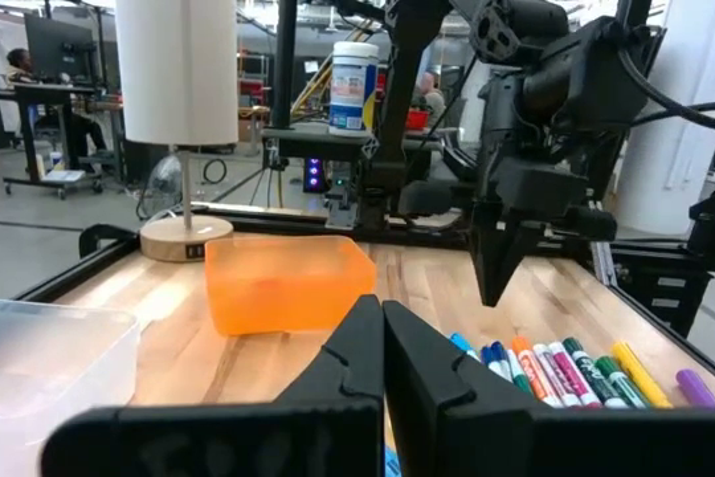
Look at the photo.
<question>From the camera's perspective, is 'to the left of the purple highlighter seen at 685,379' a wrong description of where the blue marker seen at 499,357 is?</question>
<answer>no</answer>
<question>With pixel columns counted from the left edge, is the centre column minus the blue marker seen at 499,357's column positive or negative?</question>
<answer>negative</answer>
